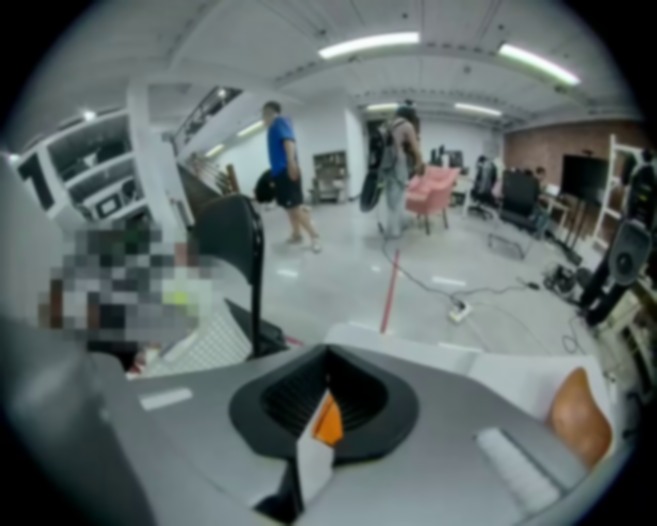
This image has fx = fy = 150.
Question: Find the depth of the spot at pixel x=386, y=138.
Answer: 3.6 feet

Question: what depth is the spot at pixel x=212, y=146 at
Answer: 12.4 feet

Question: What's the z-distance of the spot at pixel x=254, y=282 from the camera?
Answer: 1.0 feet

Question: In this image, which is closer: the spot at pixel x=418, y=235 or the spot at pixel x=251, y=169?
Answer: the spot at pixel x=418, y=235

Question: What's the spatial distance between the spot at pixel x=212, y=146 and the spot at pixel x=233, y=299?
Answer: 20.1 feet

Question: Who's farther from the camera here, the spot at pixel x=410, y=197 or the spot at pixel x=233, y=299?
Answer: the spot at pixel x=410, y=197

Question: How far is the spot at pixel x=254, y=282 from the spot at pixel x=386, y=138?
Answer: 5.2 feet

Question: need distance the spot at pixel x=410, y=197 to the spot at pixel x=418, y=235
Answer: 1.7 feet

